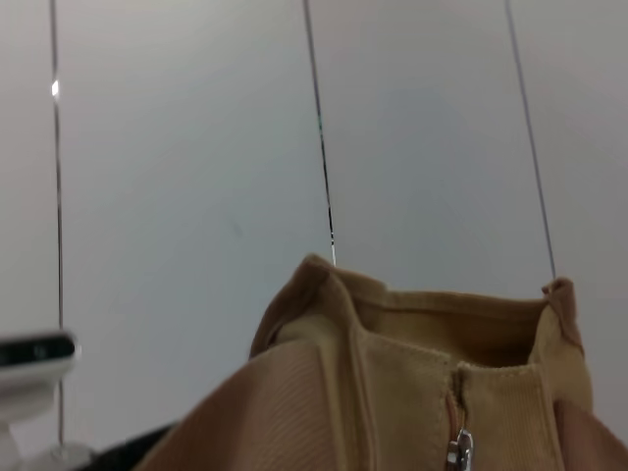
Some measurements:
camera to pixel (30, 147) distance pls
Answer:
74.5 cm.
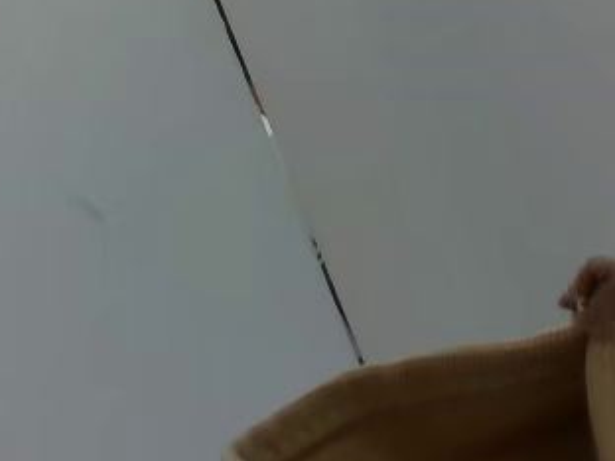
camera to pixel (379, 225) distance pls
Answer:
85.8 cm.
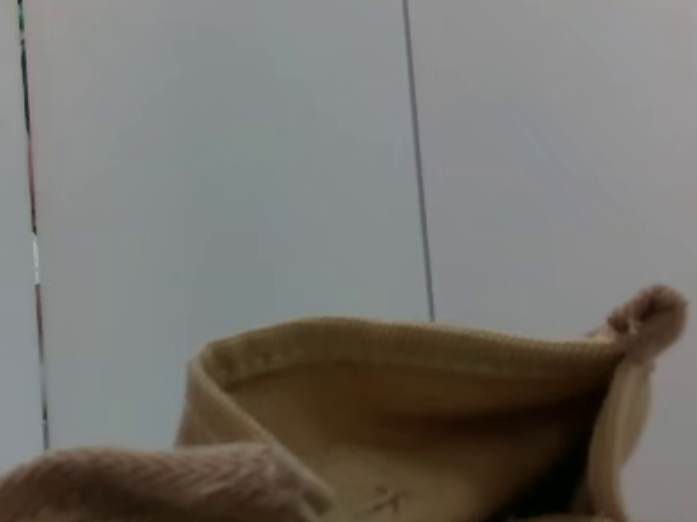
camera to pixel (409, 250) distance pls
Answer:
61.4 cm.
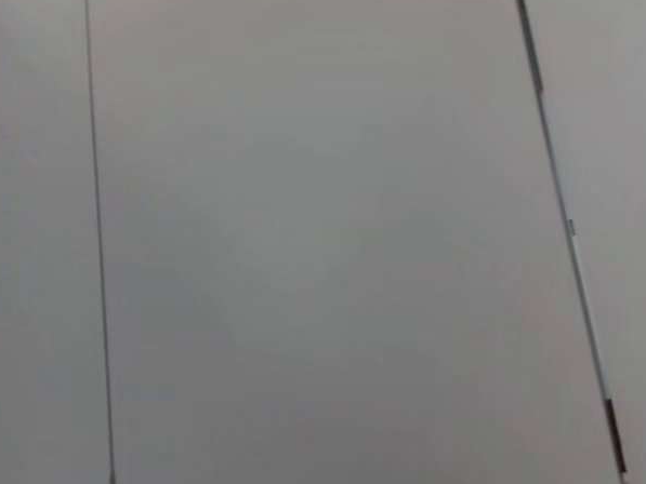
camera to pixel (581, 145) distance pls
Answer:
52.3 cm.
